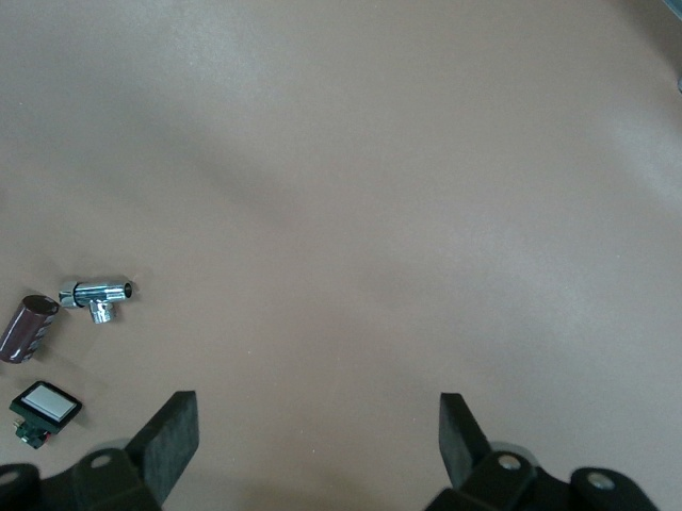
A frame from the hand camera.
Distance from the end of the fingers to the brown cylinder near [29, 328], please.
1. 35.3 cm
2. 19.5 cm

1.

The chrome fitting near [99, 297] on the left side of the tool?
1. Yes
2. No

1.

The chrome fitting near [99, 297]: still ahead of the fingertips after they advance 30 cm in the direction they face?
1. No
2. Yes

1.

